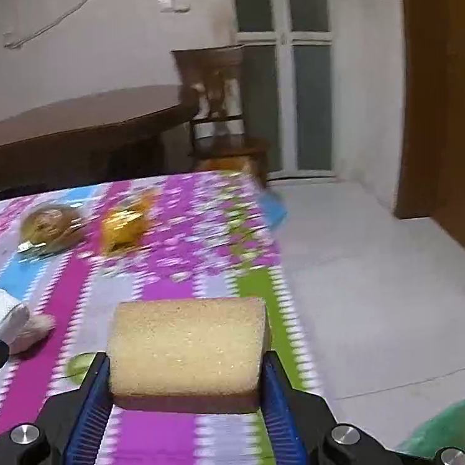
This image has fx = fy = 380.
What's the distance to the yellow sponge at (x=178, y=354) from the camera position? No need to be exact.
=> 0.11 meters
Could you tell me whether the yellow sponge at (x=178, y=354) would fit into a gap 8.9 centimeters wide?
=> yes
